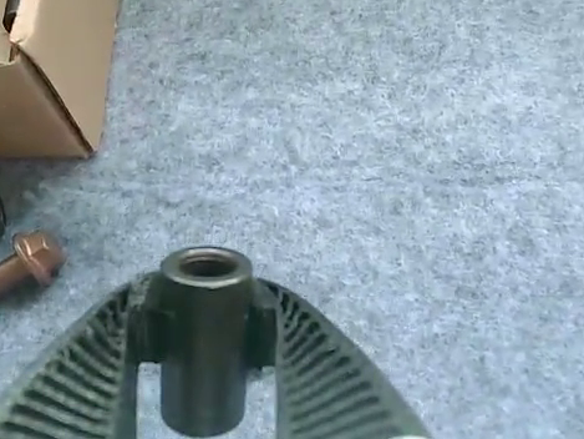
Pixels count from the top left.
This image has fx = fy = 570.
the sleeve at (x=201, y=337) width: 0.022 metres
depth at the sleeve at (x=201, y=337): 0.109 metres
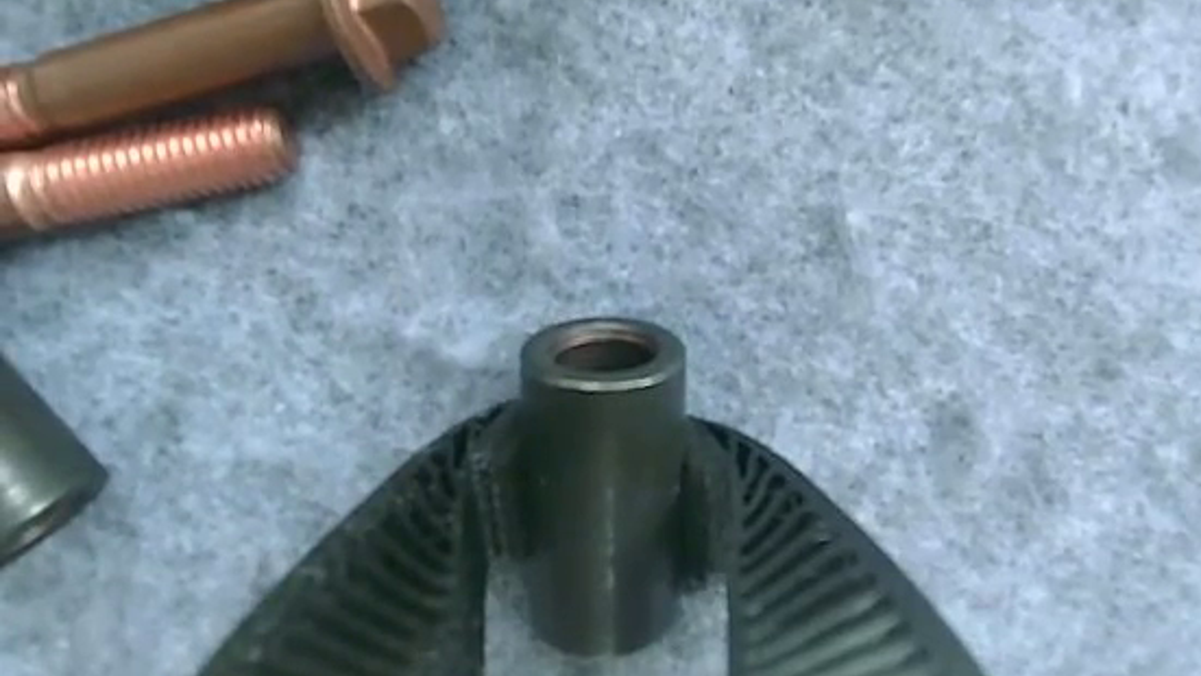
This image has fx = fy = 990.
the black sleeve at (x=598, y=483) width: 0.021 metres
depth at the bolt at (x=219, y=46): 0.117 metres
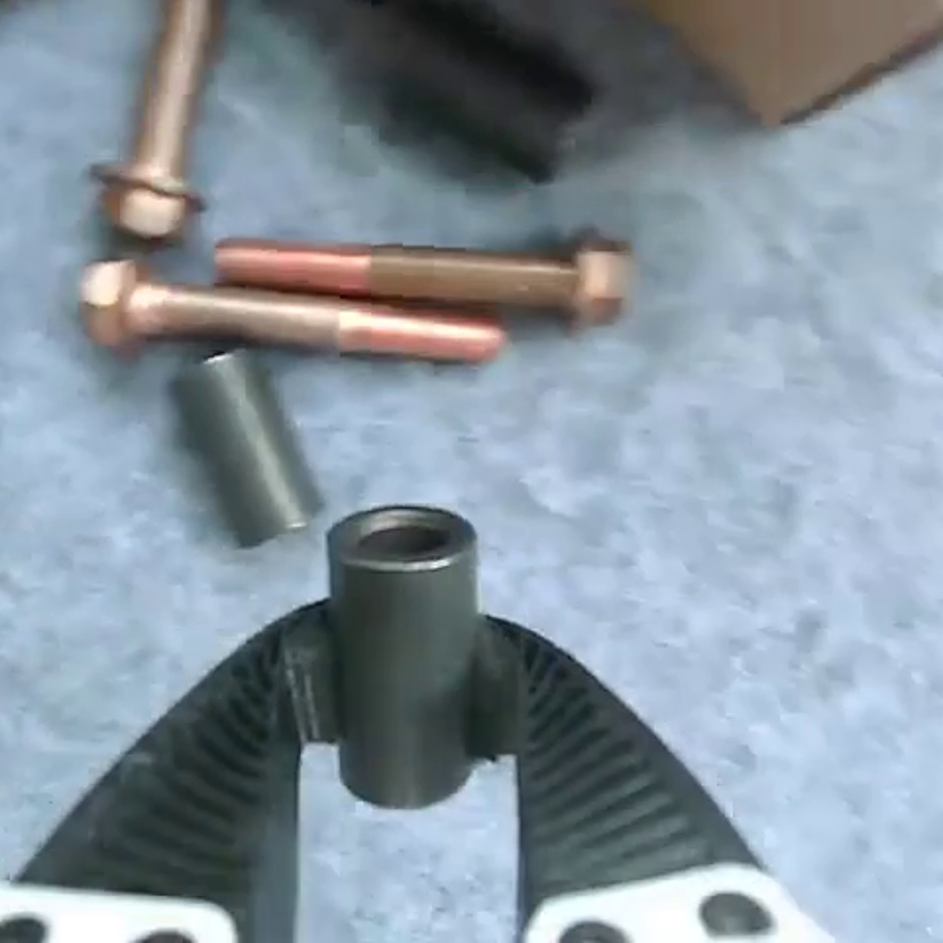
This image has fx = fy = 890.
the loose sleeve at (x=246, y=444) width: 0.018 metres
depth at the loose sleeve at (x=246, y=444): 0.168 metres
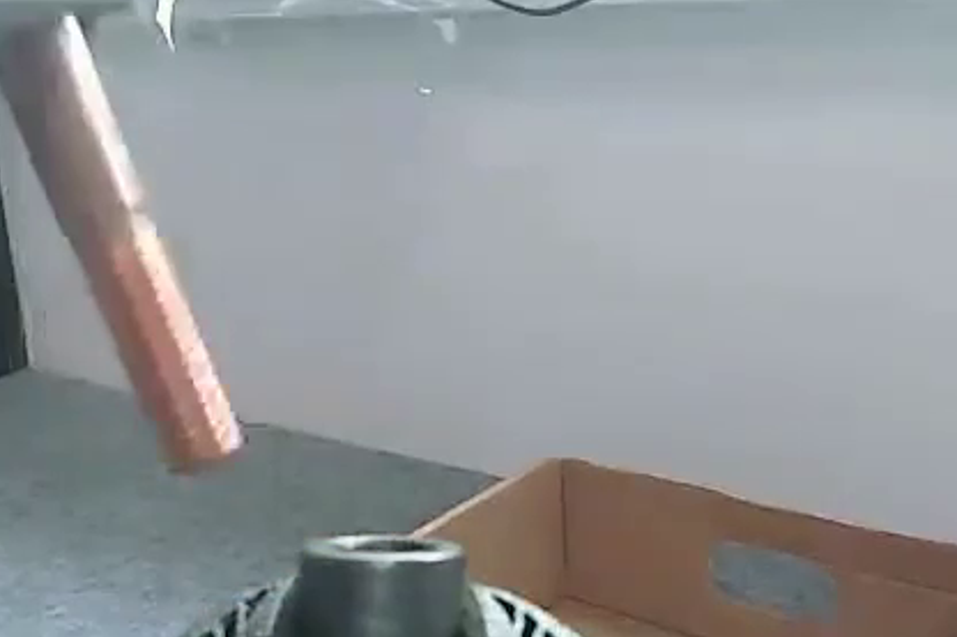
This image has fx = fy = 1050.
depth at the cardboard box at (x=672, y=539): 0.426 metres
